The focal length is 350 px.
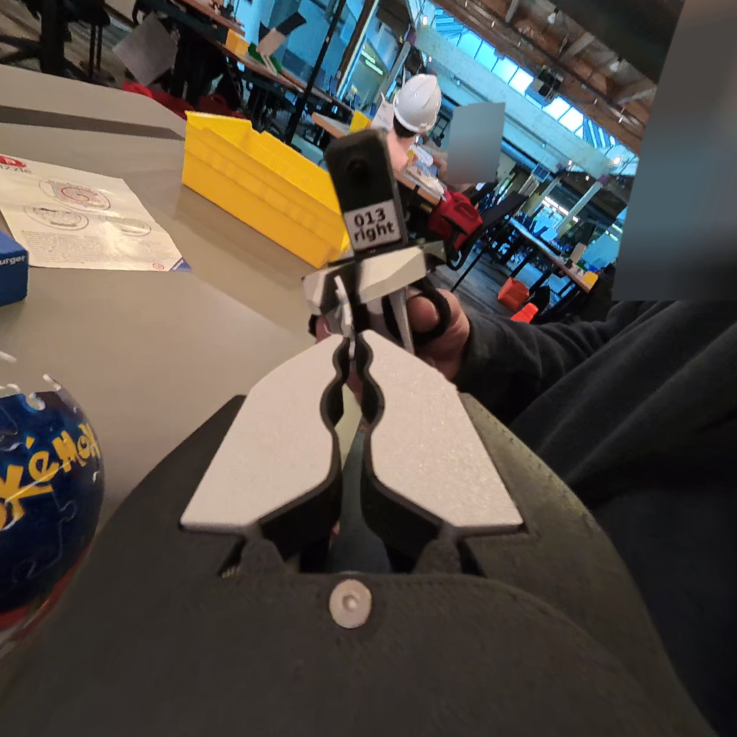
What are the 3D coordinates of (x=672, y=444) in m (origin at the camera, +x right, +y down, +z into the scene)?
(0.178, 0.044, 0.214)

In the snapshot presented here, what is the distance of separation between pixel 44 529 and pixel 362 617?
11.5cm

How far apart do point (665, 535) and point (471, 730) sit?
213mm

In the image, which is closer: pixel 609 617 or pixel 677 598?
pixel 609 617

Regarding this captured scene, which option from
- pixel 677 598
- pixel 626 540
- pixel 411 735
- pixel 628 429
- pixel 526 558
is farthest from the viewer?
pixel 628 429

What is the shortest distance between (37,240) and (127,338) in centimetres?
14.2

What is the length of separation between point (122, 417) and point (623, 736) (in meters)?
0.287

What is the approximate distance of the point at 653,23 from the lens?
118.43 inches

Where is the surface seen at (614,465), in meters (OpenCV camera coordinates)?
(0.154, 0.061, 0.229)

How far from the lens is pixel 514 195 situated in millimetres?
2532

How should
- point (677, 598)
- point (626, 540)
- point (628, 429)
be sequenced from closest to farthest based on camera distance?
point (677, 598) < point (626, 540) < point (628, 429)

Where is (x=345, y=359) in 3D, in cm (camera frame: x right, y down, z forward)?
(-0.9, -0.3, 11.7)

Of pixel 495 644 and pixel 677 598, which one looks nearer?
pixel 495 644

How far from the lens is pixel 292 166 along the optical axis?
0.687 metres

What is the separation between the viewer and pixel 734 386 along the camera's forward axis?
0.200 metres

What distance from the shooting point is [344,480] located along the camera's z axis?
0.338m

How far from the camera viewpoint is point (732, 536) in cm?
17.4

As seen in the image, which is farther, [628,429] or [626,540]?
[628,429]

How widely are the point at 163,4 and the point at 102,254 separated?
8.729ft

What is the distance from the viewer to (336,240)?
0.554 meters

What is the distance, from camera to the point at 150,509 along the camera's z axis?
0.064 m

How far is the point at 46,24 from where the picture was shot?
1.697m

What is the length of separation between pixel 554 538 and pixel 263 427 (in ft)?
0.207
